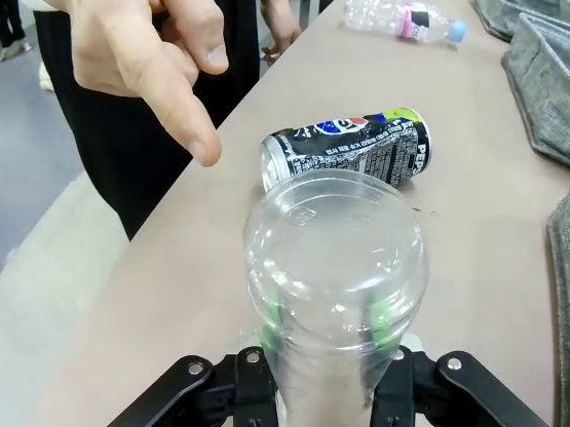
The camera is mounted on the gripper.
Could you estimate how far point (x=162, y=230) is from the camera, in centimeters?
Looks like 23.6 cm.
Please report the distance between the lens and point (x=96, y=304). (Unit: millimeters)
Somewhere near 199 mm.
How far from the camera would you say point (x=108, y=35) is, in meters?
0.149 m, roughly.
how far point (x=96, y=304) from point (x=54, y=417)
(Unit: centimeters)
Straight line: 7.3 cm.
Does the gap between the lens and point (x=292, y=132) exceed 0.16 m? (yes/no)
yes
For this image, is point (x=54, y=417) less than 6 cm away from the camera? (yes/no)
no
